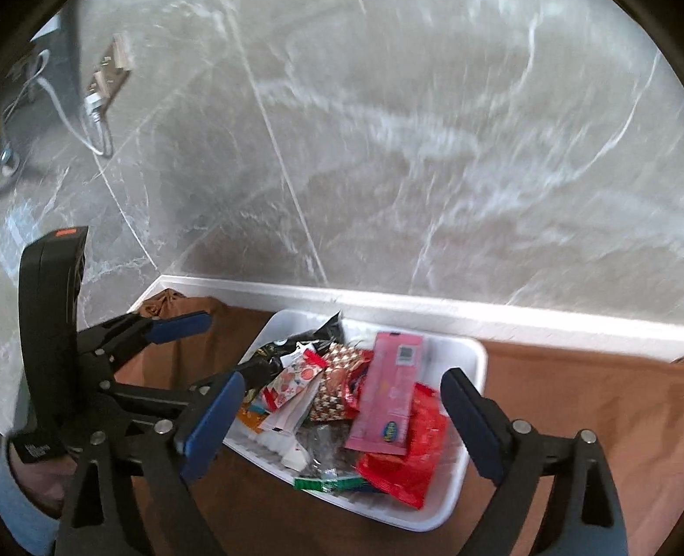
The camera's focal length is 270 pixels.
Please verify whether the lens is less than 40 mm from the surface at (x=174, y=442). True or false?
False.
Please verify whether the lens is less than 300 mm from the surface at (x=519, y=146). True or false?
True.
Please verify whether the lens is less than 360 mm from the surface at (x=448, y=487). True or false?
True.
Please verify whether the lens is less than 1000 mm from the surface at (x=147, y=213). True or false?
True.
